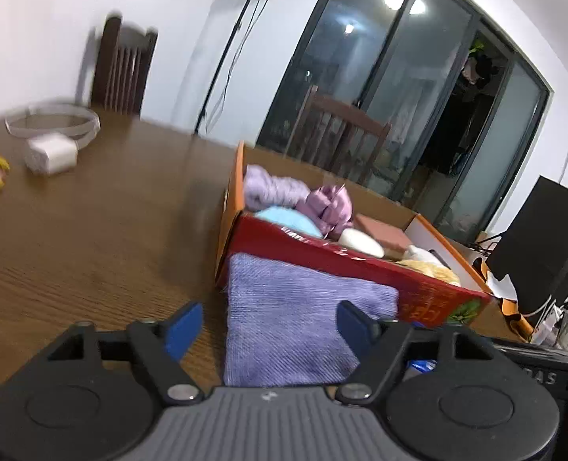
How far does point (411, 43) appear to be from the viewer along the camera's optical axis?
1726 mm

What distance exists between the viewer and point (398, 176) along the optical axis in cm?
223.4

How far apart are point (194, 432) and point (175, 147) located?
0.51 meters

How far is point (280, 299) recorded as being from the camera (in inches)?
7.68

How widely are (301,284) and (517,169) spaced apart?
9.966ft

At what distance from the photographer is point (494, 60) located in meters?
2.03

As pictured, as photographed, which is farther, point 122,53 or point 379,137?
point 379,137

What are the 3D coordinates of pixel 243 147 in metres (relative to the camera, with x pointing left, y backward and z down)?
(0.052, -0.370, -0.107)

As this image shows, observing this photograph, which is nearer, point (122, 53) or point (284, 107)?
point (122, 53)

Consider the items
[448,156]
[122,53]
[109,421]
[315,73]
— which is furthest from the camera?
[448,156]

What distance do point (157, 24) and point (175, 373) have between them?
4.082 ft

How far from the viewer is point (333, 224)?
14.54 inches

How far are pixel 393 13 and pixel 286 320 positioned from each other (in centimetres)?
231.8

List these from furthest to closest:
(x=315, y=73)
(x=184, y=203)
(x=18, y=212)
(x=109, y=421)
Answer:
(x=315, y=73) > (x=184, y=203) > (x=18, y=212) > (x=109, y=421)

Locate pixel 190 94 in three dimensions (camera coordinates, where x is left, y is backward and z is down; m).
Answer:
(0.591, -1.692, -0.879)

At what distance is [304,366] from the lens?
0.18m

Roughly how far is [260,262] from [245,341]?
0.06m

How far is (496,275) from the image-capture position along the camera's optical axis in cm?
65.1

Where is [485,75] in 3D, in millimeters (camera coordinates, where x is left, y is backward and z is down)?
(-2181, -2304, -1664)

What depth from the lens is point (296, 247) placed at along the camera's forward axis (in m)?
0.22

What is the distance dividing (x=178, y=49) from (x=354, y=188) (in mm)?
1379

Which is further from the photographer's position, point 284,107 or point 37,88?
point 284,107

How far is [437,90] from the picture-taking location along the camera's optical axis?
74.91 inches
